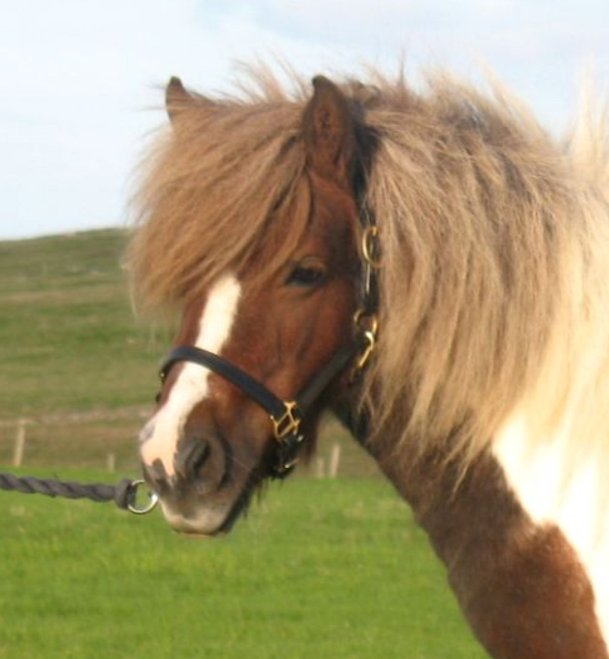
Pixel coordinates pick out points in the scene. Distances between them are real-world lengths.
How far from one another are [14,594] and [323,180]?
45.1ft

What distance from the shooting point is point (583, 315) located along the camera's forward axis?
7.08m

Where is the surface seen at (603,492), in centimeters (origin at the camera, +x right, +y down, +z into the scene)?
(71, 39, 684)

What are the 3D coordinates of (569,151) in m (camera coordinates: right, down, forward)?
(0.72, -0.48, 7.85)

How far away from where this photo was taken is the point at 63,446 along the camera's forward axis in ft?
197

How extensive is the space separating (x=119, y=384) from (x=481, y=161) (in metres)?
70.6

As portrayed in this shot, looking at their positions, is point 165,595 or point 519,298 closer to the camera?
point 519,298

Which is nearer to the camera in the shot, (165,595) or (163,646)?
(163,646)

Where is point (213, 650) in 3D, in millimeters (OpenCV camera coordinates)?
(-546, 1929, 17317)

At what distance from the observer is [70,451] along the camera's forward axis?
5907 centimetres

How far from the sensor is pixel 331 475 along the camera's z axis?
44.7 m

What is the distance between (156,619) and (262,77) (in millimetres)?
11326

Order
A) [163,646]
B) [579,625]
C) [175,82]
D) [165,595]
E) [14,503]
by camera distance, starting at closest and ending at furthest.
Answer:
[579,625], [175,82], [163,646], [165,595], [14,503]

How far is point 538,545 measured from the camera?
6.94 metres

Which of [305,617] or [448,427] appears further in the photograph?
[305,617]

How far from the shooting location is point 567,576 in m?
6.81

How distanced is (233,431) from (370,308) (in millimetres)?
505

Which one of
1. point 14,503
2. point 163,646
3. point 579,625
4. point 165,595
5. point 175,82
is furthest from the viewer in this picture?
point 14,503

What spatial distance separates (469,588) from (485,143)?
48.9 inches

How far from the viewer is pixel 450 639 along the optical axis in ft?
59.6

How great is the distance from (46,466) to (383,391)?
4491 cm

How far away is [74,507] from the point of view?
29393 mm

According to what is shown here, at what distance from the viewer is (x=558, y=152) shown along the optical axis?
25.6 ft
